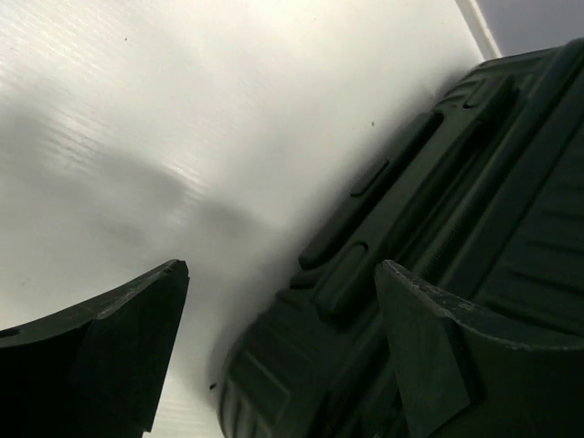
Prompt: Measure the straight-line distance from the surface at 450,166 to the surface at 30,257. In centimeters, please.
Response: Around 24.2 centimetres.

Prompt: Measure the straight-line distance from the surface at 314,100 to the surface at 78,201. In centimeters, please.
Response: Around 15.9 centimetres.

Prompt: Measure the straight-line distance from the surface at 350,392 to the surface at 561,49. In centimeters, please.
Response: Around 25.8 centimetres.

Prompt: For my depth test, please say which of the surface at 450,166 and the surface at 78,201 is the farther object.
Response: The surface at 450,166.

